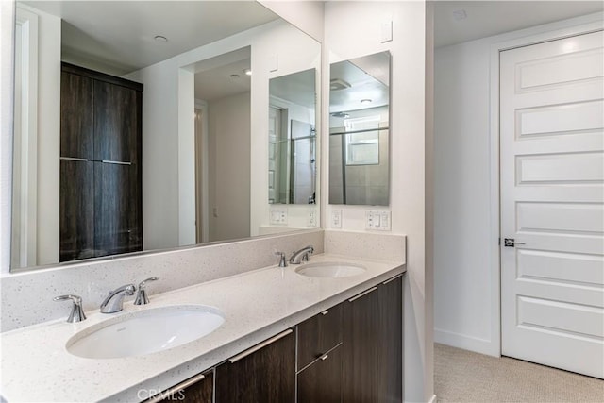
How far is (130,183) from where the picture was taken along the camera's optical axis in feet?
4.22

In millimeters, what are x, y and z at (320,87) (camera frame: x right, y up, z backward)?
(120, 747, -2250)

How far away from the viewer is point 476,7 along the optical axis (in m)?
2.21

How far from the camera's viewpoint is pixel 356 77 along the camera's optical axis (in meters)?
2.11

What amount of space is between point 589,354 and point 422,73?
222 cm

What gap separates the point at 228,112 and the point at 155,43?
0.44m

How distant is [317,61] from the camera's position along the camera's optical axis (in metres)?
2.22

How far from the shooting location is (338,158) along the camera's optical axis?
7.20 feet

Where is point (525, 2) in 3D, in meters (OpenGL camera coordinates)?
(1.41, 1.26, -2.17)

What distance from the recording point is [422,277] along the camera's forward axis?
1883mm

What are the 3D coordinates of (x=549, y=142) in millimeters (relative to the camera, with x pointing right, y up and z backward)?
(1771, 418, -2459)

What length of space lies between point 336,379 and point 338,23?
2.01 metres

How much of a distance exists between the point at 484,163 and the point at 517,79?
2.15ft

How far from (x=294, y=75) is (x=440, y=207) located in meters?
1.66

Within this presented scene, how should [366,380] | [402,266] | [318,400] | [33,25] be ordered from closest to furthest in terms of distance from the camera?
[33,25] < [318,400] < [366,380] < [402,266]

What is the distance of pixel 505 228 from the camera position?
264 centimetres

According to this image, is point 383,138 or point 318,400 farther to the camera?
point 383,138

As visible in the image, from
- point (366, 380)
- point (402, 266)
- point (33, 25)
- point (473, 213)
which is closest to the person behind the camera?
point (33, 25)

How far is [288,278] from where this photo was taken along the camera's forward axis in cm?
157

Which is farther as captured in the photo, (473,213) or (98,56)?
(473,213)

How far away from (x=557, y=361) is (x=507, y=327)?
356 millimetres

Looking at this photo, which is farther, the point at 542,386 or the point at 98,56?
the point at 542,386

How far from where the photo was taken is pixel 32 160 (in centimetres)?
103
